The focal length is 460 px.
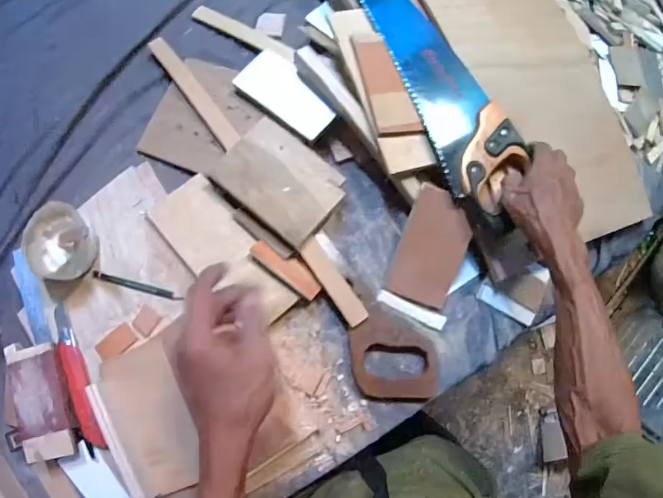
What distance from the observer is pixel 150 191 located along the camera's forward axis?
55.1cm

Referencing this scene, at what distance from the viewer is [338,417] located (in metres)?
0.517

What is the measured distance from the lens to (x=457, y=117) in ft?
1.724

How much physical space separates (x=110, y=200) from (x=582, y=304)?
1.829 feet

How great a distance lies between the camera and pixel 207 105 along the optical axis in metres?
0.573

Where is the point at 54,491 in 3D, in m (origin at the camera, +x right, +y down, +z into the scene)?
(-0.373, 0.316, 0.469)

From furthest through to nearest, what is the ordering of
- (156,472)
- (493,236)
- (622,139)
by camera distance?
(622,139) > (493,236) > (156,472)

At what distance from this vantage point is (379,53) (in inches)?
21.08

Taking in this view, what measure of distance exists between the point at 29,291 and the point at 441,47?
615mm

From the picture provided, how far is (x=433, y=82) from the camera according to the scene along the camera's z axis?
1.754 ft

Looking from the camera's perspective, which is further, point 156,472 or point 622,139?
point 622,139

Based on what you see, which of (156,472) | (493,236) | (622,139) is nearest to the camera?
(156,472)

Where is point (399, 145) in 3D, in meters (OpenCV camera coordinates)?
(0.078, -0.120, 0.517)

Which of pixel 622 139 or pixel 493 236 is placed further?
pixel 622 139

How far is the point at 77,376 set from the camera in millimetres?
469

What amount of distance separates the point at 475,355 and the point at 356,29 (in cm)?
43.7

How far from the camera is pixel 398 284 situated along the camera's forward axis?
0.548 m

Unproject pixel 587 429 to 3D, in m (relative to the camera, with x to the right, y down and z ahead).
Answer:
(0.232, 0.150, 0.338)

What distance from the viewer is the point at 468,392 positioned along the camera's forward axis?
131.3 cm

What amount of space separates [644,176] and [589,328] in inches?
16.87

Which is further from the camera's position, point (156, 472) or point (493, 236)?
point (493, 236)

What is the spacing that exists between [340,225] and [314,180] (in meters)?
0.069

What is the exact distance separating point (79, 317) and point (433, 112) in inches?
19.62
